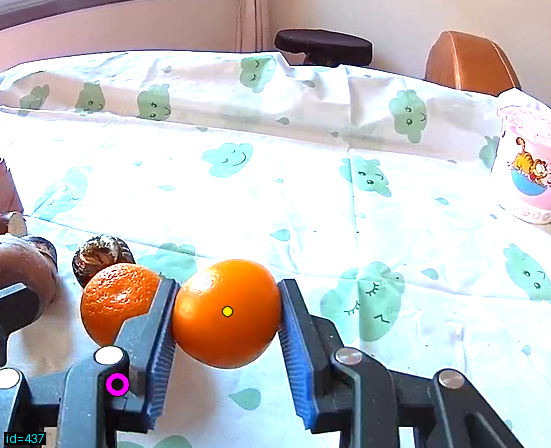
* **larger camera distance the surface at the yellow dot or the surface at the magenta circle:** The surface at the yellow dot.
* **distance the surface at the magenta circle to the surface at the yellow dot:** 38 millimetres.
